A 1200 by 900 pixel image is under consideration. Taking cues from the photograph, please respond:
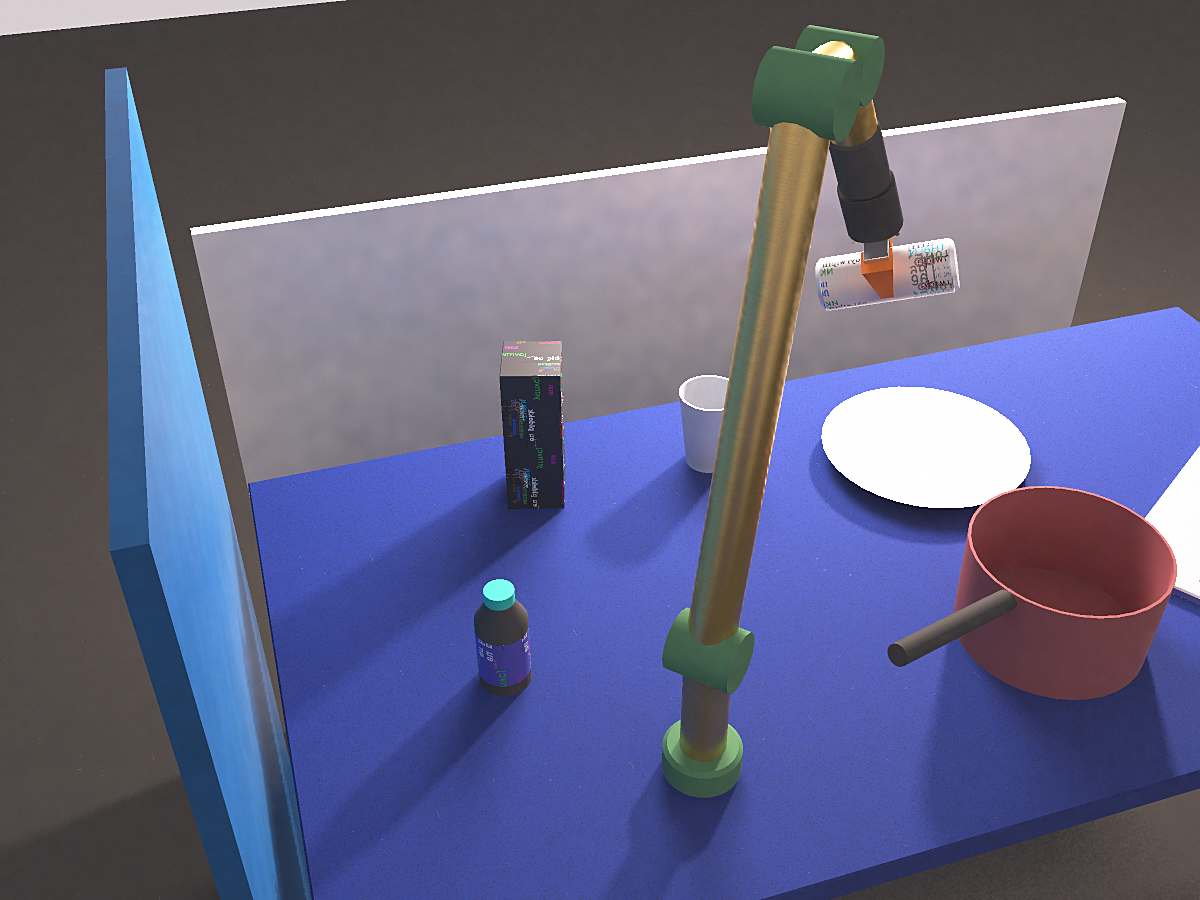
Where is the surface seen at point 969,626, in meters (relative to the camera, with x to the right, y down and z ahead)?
(0.341, 0.163, 1.164)

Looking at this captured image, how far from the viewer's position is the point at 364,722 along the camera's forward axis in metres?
1.235

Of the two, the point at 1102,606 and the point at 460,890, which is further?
the point at 1102,606

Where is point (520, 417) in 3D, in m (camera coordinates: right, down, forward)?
(-0.089, -0.037, 1.418)

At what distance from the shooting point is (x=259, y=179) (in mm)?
3915

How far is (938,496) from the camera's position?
1.498m

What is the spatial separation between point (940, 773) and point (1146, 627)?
24.7 cm

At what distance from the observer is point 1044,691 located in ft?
4.106

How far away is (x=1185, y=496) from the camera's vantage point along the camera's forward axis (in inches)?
58.59

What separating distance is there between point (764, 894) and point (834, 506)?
541 millimetres

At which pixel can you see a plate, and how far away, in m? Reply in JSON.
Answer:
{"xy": [925, 447], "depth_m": 1.583}

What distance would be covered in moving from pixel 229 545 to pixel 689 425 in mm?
547

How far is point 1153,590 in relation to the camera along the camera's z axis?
1.291 metres

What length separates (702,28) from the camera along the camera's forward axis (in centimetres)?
502.3

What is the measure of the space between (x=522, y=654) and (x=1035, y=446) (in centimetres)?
74.6

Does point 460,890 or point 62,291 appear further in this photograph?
point 62,291

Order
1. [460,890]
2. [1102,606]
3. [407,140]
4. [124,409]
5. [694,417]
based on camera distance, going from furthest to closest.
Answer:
[407,140]
[694,417]
[1102,606]
[460,890]
[124,409]

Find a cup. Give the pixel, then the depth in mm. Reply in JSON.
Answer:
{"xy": [702, 420], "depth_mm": 1495}

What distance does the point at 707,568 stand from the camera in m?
1.043
